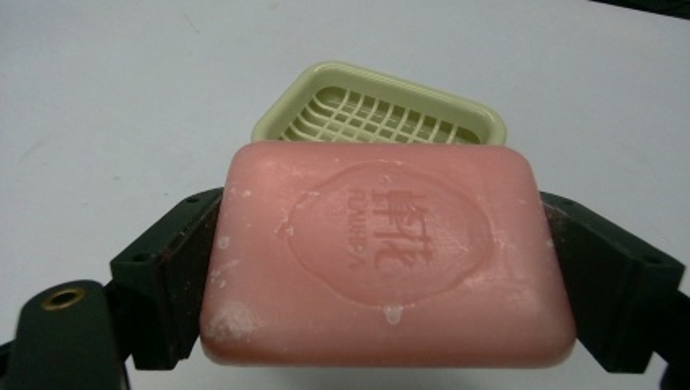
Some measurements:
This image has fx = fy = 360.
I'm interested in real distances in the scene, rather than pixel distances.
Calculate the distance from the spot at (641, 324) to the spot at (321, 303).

They're about 0.059m apart.

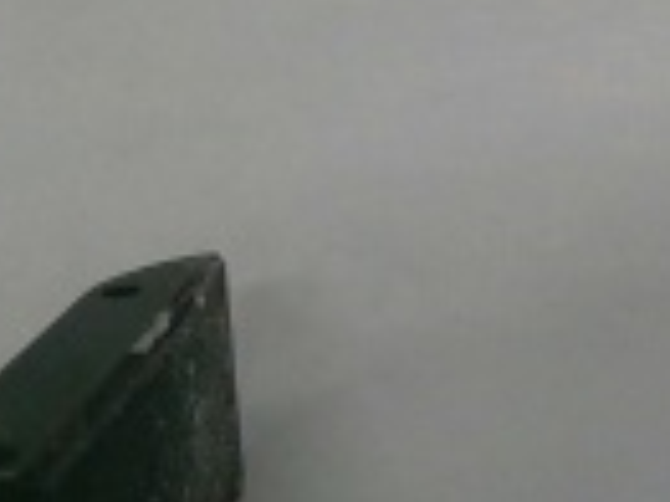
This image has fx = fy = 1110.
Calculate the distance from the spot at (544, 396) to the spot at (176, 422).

They're about 0.060m apart.

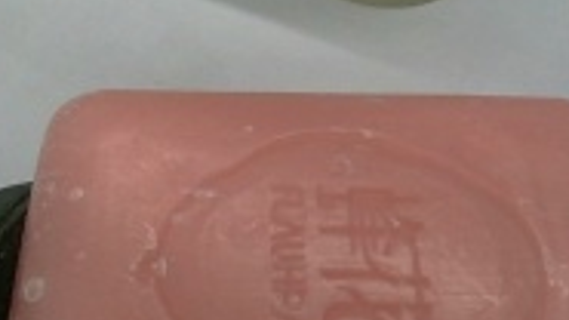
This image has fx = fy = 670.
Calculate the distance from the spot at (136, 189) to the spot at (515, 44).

They're about 0.087m apart.

